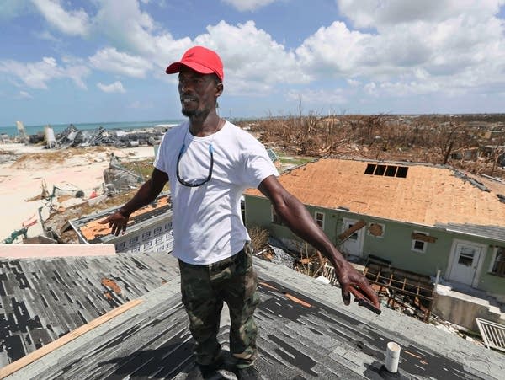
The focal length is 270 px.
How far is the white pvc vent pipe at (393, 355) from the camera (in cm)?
278.1
